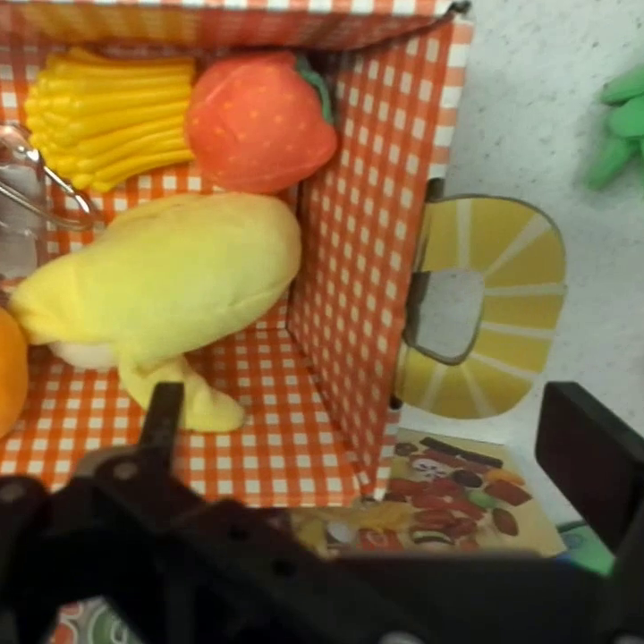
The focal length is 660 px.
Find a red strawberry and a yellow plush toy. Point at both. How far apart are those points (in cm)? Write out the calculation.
Red strawberry: pixel (258, 122), depth ≈ 22.1 cm
Yellow plush toy: pixel (170, 272), depth ≈ 24.2 cm
Gap in the image plane ≈ 5.8 cm
Depth gap = 24.2 - 22.1 = 2.1 cm
Distance = √(gap in the image plane² + depth gap²) = √(5.8² + 2.1²) = 6.2 cm
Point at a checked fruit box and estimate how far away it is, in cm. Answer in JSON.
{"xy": [370, 224], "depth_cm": 22.7}
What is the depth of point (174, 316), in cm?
24.6
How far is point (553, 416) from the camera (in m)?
0.15
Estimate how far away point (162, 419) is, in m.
0.14
